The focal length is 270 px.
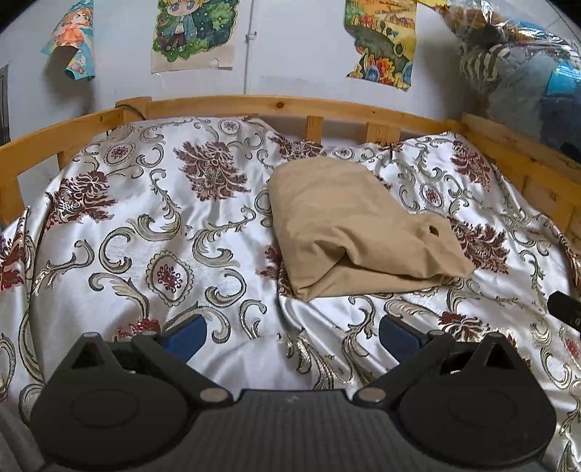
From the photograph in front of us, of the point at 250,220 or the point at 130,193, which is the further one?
the point at 250,220

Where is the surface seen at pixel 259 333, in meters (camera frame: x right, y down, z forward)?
(-0.036, 0.087, 0.273)

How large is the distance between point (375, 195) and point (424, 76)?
26.77 inches

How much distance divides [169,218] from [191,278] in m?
0.113

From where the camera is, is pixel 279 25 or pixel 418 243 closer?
pixel 418 243

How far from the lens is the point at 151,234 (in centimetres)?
32.3

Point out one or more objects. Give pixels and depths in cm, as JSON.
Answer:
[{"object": "tan garment", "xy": [348, 225], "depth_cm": 31.5}]

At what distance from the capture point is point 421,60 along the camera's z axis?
0.688 metres

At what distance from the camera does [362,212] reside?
35.4 cm

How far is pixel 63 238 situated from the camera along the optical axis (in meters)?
0.215

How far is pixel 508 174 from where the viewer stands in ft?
1.957

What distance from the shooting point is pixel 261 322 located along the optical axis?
11.05 inches

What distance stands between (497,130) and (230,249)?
0.885m

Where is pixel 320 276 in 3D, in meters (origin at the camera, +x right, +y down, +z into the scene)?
(0.033, 0.031, 0.326)

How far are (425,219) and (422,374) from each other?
0.435 metres

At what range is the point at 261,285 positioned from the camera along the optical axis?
0.334 meters

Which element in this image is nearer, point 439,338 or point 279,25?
point 439,338

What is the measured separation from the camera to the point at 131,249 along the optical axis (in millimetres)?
284
